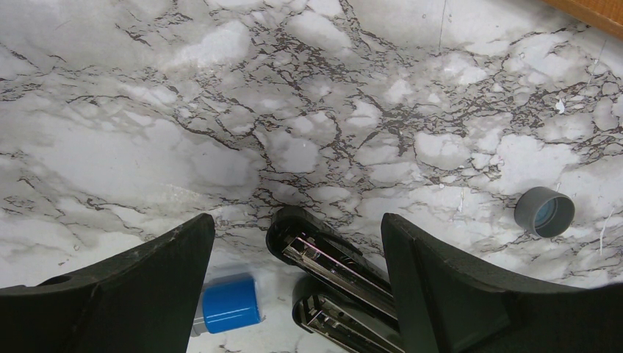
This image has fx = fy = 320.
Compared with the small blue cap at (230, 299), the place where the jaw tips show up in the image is higher.
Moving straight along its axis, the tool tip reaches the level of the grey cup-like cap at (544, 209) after 4.5 cm.
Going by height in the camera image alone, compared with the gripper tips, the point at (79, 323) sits lower.
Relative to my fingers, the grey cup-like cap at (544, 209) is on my right.
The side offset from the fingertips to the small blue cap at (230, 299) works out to 4.3 cm left.
